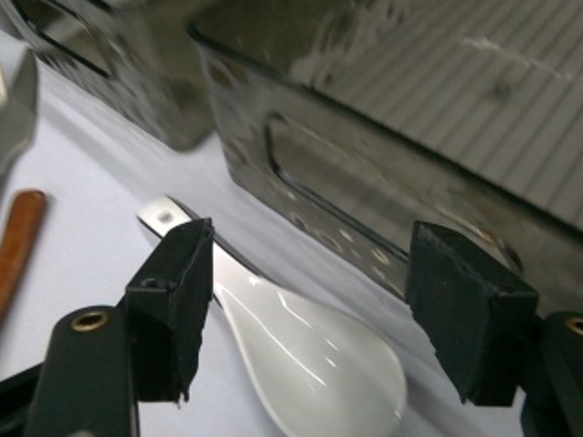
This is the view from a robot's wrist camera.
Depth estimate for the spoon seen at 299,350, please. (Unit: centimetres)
~13.4 centimeters
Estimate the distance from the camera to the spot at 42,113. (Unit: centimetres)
~22.2 centimeters
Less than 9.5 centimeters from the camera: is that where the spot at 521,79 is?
no
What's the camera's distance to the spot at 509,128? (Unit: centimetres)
~19.4 centimeters
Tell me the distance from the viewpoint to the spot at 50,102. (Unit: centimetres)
~22.6 centimeters
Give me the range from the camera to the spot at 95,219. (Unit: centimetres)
~18.0 centimeters
